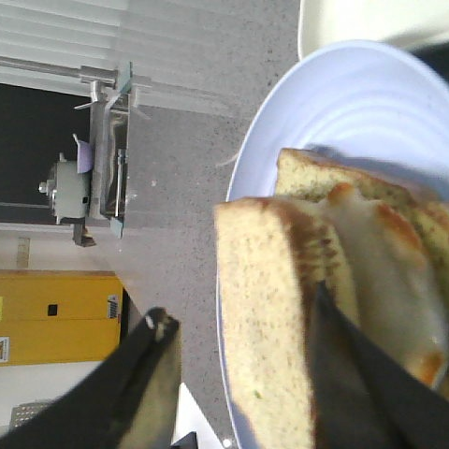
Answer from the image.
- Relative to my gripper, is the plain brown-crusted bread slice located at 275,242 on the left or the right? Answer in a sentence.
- To line up with the plain brown-crusted bread slice located at 275,242, the gripper must shift right.
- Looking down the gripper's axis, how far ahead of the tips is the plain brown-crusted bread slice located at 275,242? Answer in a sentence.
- Measured along the approach axis, the fingertips are short of the plain brown-crusted bread slice located at 275,242 by 4.4 centimetres.
